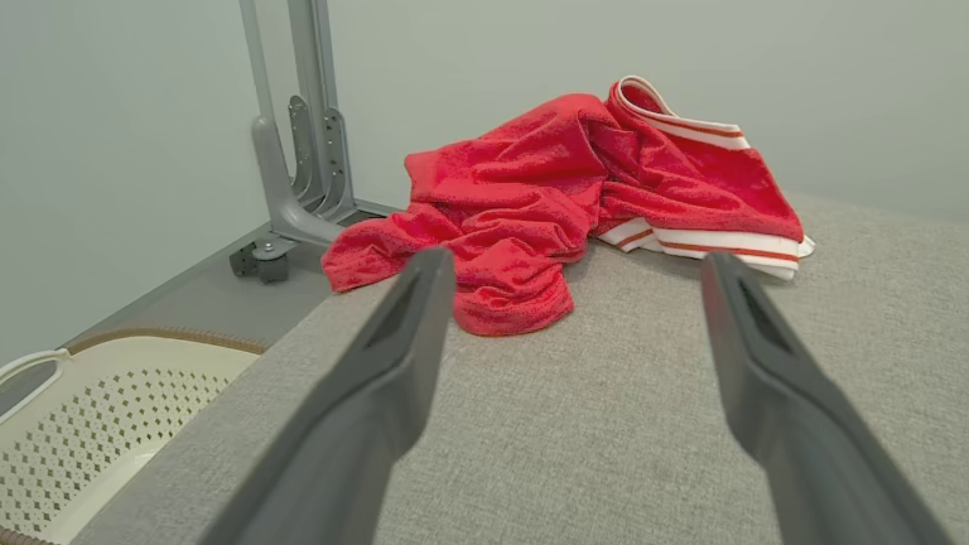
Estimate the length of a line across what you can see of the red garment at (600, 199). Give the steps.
Physical size ≈ 28.4 cm
Opposite edges: (325, 256), (765, 166)
Size in the image = √((765 - 325)² + (256 - 166)²) = 449 px
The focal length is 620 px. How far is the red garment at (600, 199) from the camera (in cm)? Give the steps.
Depth = focal length · physical size / size in the image = 620 · 28.4 / 449 = 39.2 cm
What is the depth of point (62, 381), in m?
0.60
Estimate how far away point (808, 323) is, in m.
0.34
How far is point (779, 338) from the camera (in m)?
0.09
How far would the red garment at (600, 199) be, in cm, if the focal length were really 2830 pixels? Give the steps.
Depth = focal length · physical size / size in the image = 2830 · 28.4 / 449 = 179.0 cm
